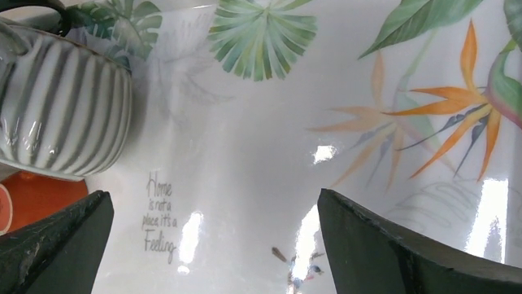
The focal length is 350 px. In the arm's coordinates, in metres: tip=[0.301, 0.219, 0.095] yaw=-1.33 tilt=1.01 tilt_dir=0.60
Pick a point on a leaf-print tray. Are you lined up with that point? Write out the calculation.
Leaf-print tray: pixel (351, 72)
Where the gripper would land, going straight down: (274, 188)
Gap right in the picture ≈ 0.046 m
Gap up in the picture ≈ 0.065 m
Picture right, in the arm's axes = (cos(yaw), sin(yaw)) = (cos(-1.33), sin(-1.33)) = (0.238, -0.971)
Picture up, in the arm's axes = (-sin(yaw), cos(yaw)) = (0.971, 0.238)
Move = gap right × picture right + gap up × picture up = 0.046 × (0.238, -0.971) + 0.065 × (0.971, 0.238) = (0.074, -0.029) m
Target = tip + move = (0.301, 0.219) + (0.074, -0.029) = (0.375, 0.190) m
Distance to move = √(0.074² + (-0.029)²) = 0.079 m
Lined up (within 0.02 m)? 0.079 ≥ 0.02, so no
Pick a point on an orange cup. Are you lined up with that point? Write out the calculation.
Orange cup: pixel (28, 195)
Where the gripper would land, going straight down: (274, 188)
Gap right in the picture ≈ -0.174 m
Gap up in the picture ≈ -0.010 m
Picture right, in the arm's axes = (cos(yaw), sin(yaw)) = (cos(-1.33), sin(-1.33)) = (0.238, -0.971)
Picture up, in the arm's axes = (-sin(yaw), cos(yaw)) = (0.971, 0.238)
Move = gap right × picture right + gap up × picture up = -0.174 × (0.238, -0.971) + (-0.010) × (0.971, 0.238) = (-0.051, 0.167) m
Target = tip + move = (0.301, 0.219) + (-0.051, 0.167) = (0.250, 0.386) m
Distance to move = √((-0.051)² + 0.167²) = 0.175 m
Lined up (within 0.02 m)? 0.175 ≥ 0.02, so no
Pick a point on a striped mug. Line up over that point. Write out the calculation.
Striped mug: pixel (50, 126)
Where the gripper would land, going straight down: (274, 188)
Gap right in the picture ≈ -0.099 m
Gap up in the picture ≈ 0.034 m
Picture right, in the arm's axes = (cos(yaw), sin(yaw)) = (cos(-1.33), sin(-1.33)) = (0.238, -0.971)
Picture up, in the arm's axes = (-sin(yaw), cos(yaw)) = (0.971, 0.238)
Move = gap right × picture right + gap up × picture up = -0.099 × (0.238, -0.971) + 0.034 × (0.971, 0.238) = (0.009, 0.104) m
Target = tip + move = (0.301, 0.219) + (0.009, 0.104) = (0.310, 0.323) m
Distance to move = √(0.009² + 0.104²) = 0.104 m
Lined up to begin with (within 0.02 m)? 0.104 ≥ 0.02, so no
